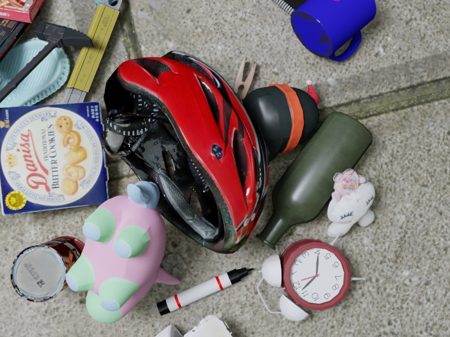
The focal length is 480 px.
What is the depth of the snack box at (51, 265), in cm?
64.3
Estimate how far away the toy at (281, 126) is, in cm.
67.0
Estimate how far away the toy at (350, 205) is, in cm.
65.3
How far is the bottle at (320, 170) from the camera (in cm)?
67.1
